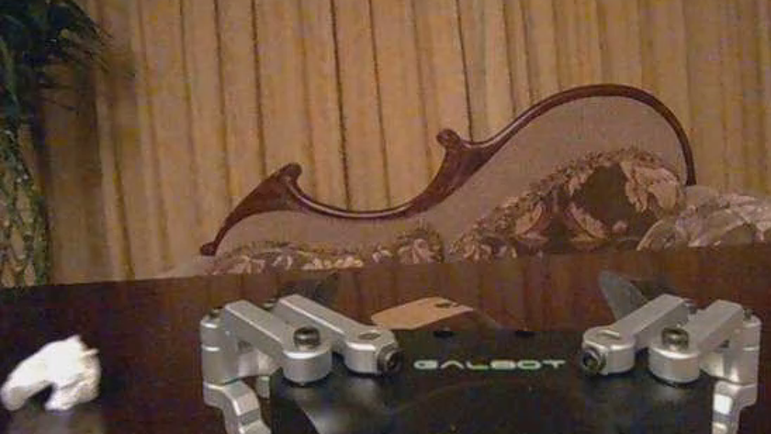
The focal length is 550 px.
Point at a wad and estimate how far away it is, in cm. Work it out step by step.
Location: (55, 372)
Opposite edges: (39, 348), (60, 410)
Span in pixels = √((60 − 39)² + (410 − 348)²) = 65 px
True span ≈ 4.7 cm
Distance from the camera = focal length × true span / span in pixels = 550 × 4.7 / 65 = 39.8 cm
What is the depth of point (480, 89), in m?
2.375
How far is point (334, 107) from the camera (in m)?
2.415
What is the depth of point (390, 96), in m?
2.403
